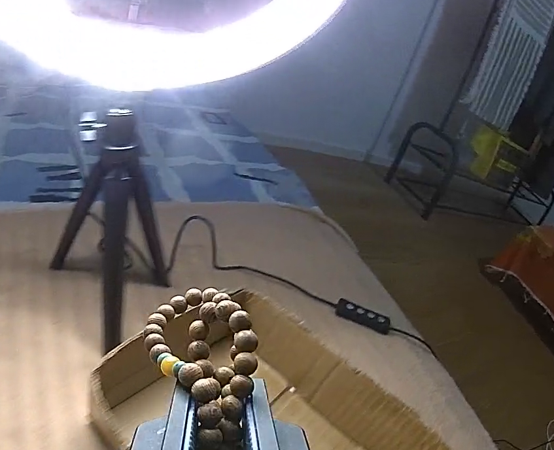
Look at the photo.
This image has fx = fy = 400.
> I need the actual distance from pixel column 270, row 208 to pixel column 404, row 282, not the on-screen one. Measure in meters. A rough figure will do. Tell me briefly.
I get 0.8 m.
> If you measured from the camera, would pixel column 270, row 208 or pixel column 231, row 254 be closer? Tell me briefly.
Pixel column 231, row 254, by the look of it.
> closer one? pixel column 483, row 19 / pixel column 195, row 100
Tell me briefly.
Pixel column 195, row 100 is closer.
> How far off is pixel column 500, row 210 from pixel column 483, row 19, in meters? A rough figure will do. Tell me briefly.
Approximately 1.3 m.
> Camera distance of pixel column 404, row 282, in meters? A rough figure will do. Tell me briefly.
Approximately 1.3 m.
